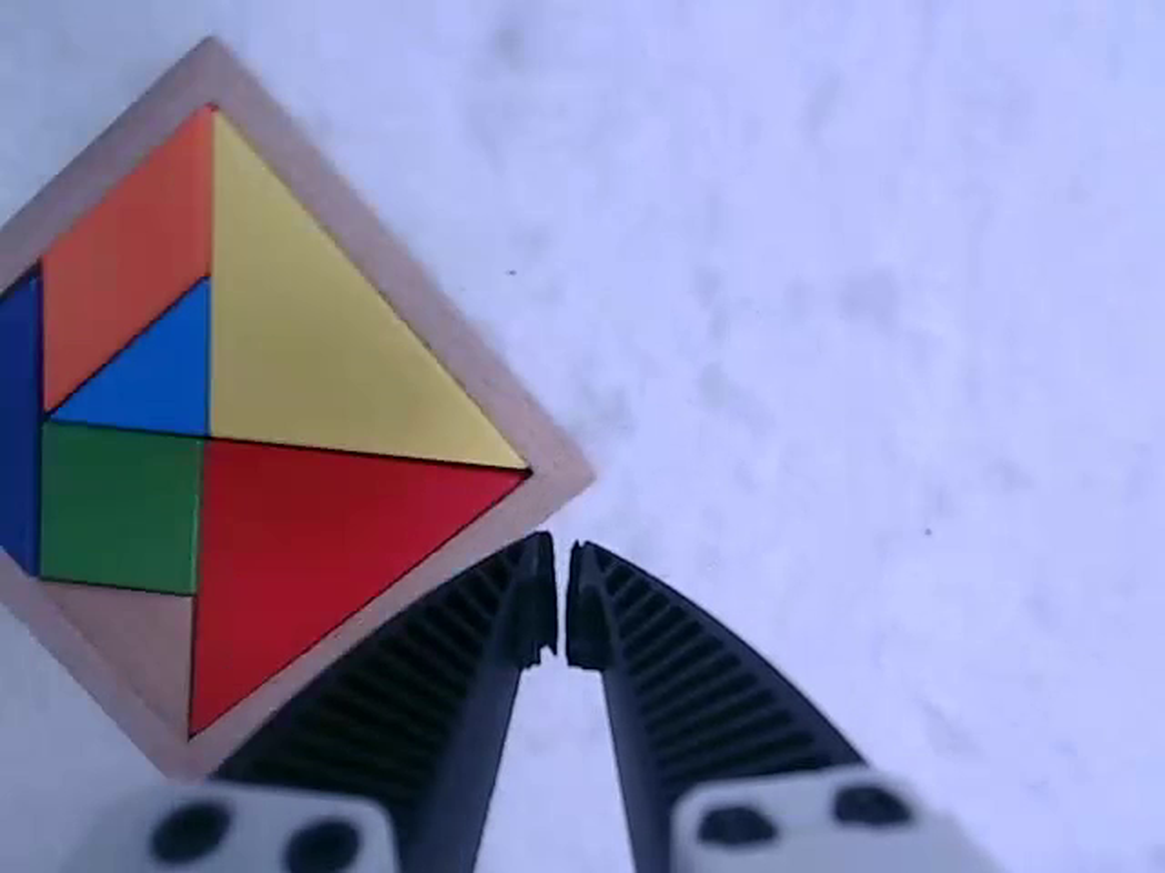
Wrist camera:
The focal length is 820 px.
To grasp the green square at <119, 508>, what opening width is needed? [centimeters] 3.3 cm
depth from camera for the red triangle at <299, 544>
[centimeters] 17.7 cm
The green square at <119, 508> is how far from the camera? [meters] 0.175 m
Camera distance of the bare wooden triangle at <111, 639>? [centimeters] 18.0 cm
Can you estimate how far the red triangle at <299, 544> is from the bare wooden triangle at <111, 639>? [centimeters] 4.7 cm
